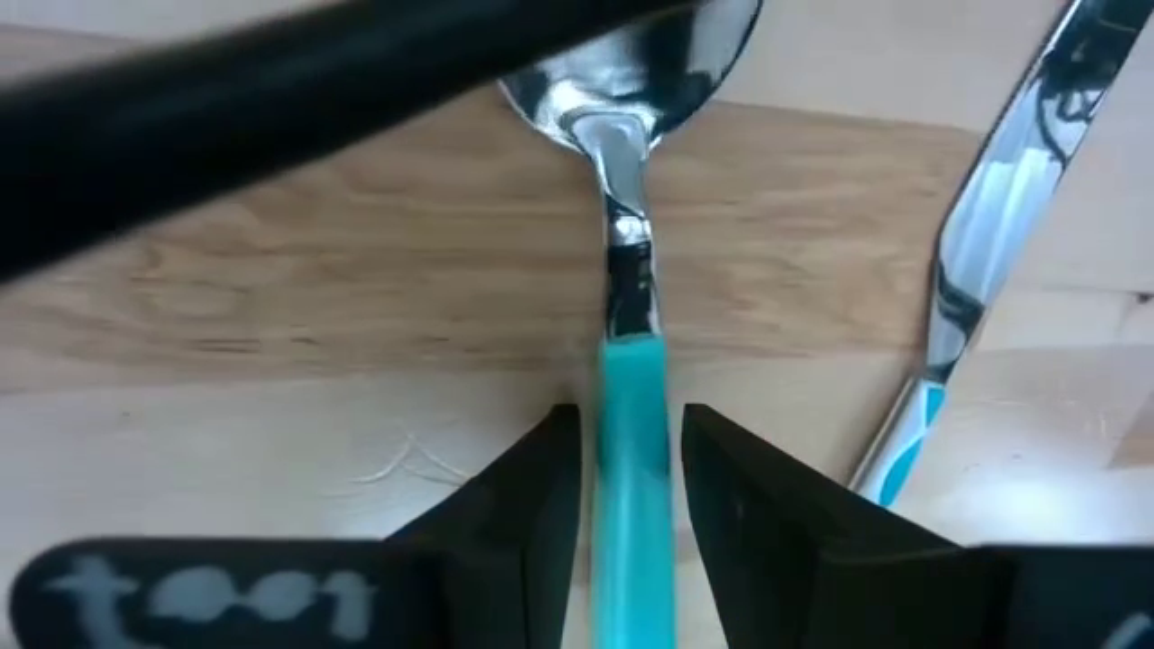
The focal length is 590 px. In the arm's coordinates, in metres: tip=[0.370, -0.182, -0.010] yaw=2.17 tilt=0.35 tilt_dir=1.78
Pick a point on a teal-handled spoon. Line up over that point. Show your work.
Teal-handled spoon: at (626, 415)
Where the gripper would land: (635, 432)
Gap right in the picture ≈ -0.004 m
Gap up in the picture ≈ 0.006 m
Picture right, in the arm's axes = (cos(yaw), sin(yaw)) = (cos(2.17), sin(2.17)) = (-0.564, 0.826)
Picture up, in the arm's axes = (-sin(yaw), cos(yaw)) = (-0.826, -0.564)
Move = gap right × picture right + gap up × picture up = -0.004 × (-0.564, 0.826) + 0.006 × (-0.826, -0.564) = (-0.003, -0.007) m
Goal = tip + move = (0.370, -0.182) + (-0.003, -0.007) = (0.367, -0.189) m
Distance to move = √((-0.003)² + (-0.007)²) = 0.008 m
Lined up to begin with (within 0.02 m)? 0.008 < 0.02, so yes
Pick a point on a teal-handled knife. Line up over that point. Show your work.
Teal-handled knife: at (983, 255)
Where the gripper would land: (635, 432)
Gap right in the picture ≈ 0.075 m
Gap up in the picture ≈ 0.026 m
Picture right, in the arm's axes = (cos(yaw), sin(yaw)) = (cos(2.17), sin(2.17)) = (-0.564, 0.826)
Picture up, in the arm's axes = (-sin(yaw), cos(yaw)) = (-0.826, -0.564)
Move = gap right × picture right + gap up × picture up = 0.075 × (-0.564, 0.826) + 0.026 × (-0.826, -0.564) = (-0.064, 0.047) m
Goal = tip + move = (0.370, -0.182) + (-0.064, 0.047) = (0.306, -0.135) m
Distance to move = √((-0.064)² + 0.047²) = 0.079 m
Lined up to begin with (within 0.02 m)? 0.079 ≥ 0.02, so no
